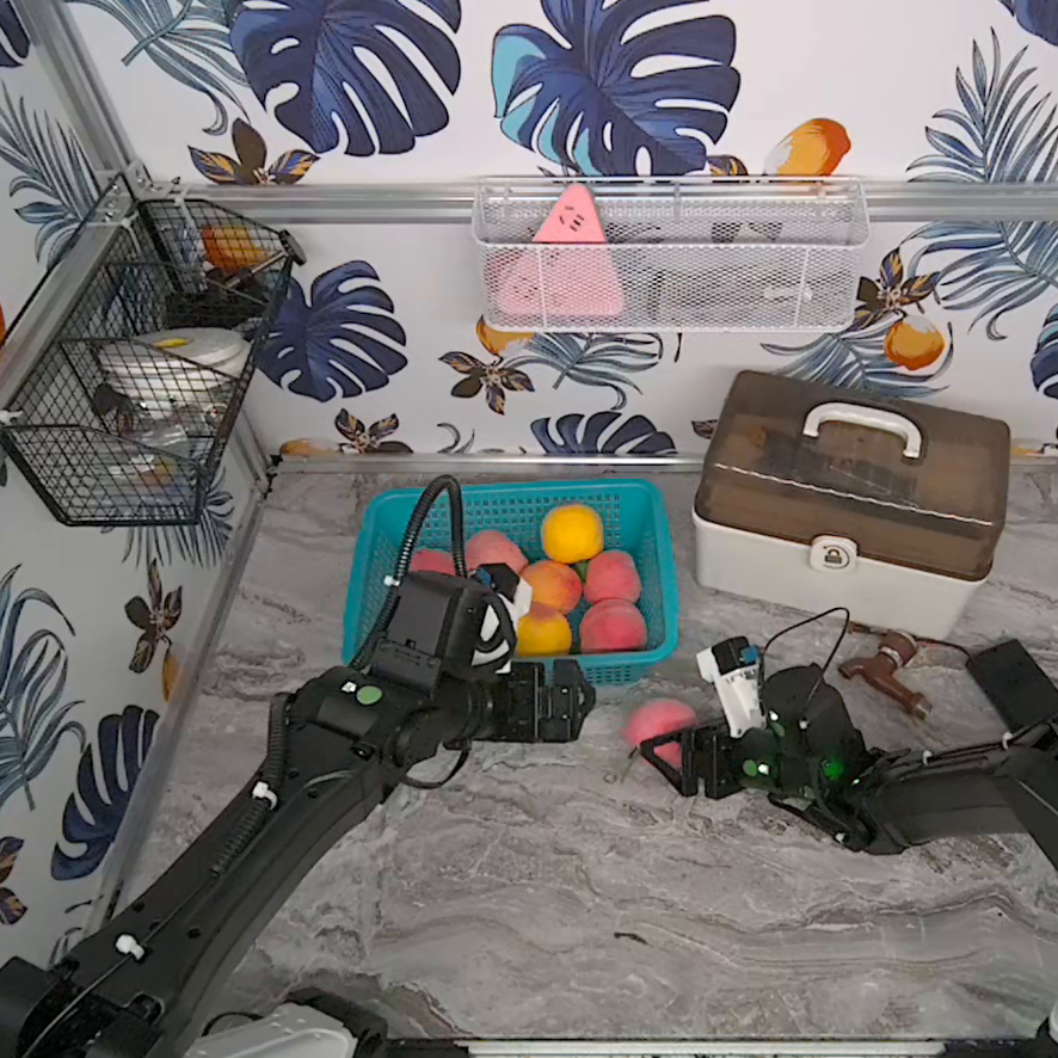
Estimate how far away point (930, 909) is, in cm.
86.8
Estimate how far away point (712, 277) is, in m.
0.972
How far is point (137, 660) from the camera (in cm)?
99.1
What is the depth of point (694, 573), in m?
1.091
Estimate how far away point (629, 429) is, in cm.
123.1
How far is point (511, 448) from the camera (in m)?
1.277
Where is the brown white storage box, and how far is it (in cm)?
(877, 505), 91.3 cm
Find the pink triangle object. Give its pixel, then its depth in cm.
(577, 278), 89.0 cm
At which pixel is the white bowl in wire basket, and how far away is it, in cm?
(185, 375), 81.4 cm
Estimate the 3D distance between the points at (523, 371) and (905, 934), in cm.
79.6
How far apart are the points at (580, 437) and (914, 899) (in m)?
0.729
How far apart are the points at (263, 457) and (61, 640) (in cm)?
44.2
